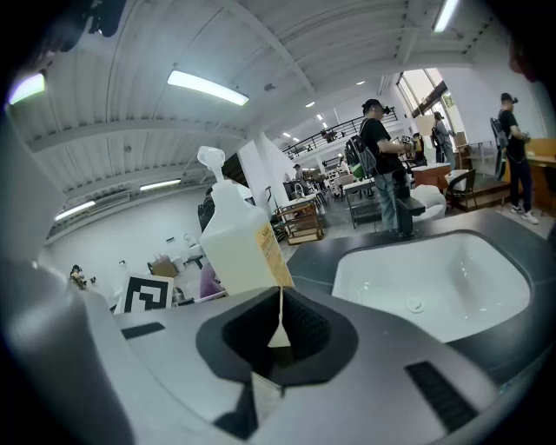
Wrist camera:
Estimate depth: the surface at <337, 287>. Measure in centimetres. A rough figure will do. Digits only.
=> 28
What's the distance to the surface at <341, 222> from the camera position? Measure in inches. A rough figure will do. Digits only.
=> 108
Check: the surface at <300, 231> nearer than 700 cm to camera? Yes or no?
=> yes
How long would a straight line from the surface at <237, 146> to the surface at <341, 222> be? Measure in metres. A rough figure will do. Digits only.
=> 3.28
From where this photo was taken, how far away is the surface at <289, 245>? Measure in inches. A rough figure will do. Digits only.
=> 105
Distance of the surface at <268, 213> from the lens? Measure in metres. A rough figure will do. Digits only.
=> 3.92
